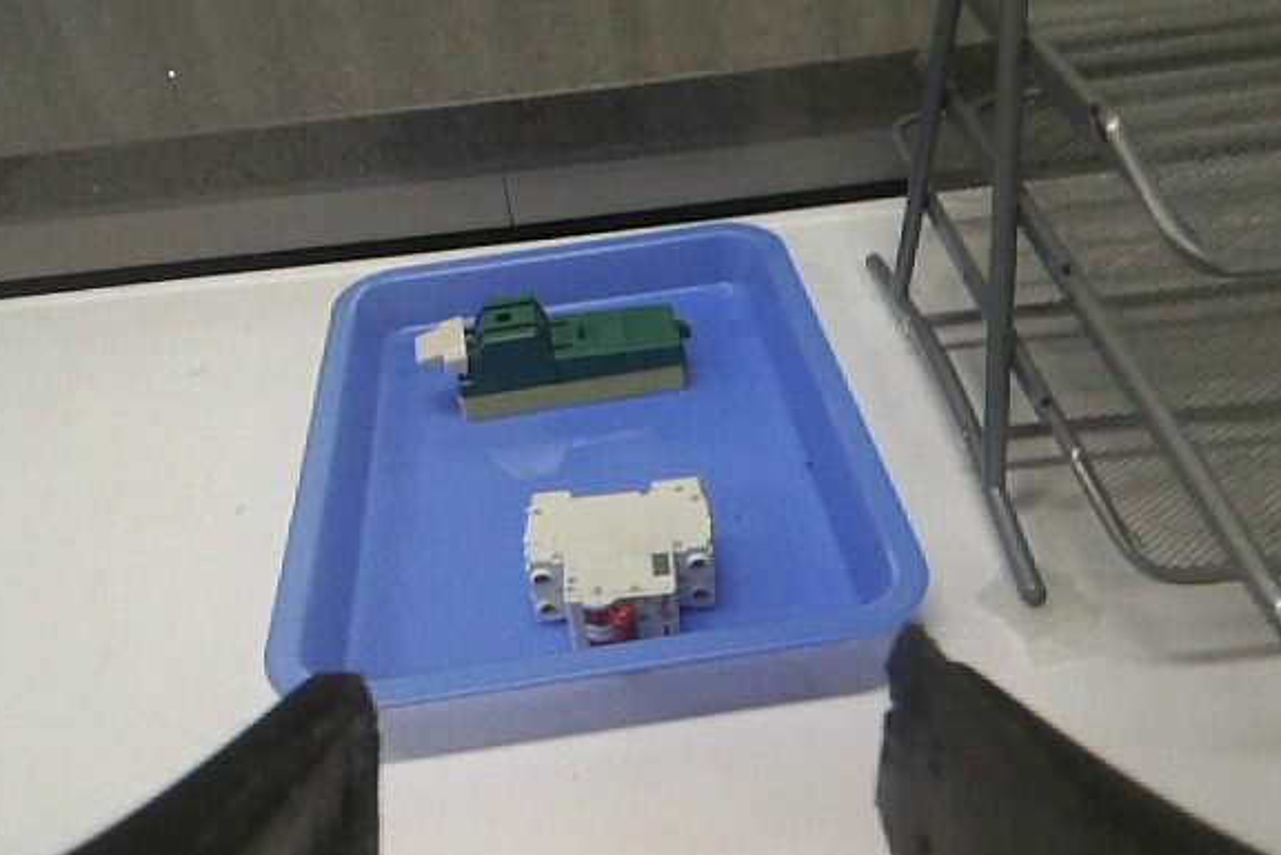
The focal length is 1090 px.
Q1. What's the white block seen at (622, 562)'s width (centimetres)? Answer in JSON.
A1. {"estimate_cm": 7.3}

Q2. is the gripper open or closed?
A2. the gripper is open.

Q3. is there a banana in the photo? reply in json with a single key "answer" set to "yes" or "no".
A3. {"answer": "no"}

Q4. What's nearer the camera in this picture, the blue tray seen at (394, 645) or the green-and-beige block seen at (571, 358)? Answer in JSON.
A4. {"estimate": "blue tray"}

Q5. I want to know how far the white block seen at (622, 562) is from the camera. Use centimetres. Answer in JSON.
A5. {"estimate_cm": 42.8}

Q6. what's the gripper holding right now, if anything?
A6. nothing

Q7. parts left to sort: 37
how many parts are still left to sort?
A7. 37 parts

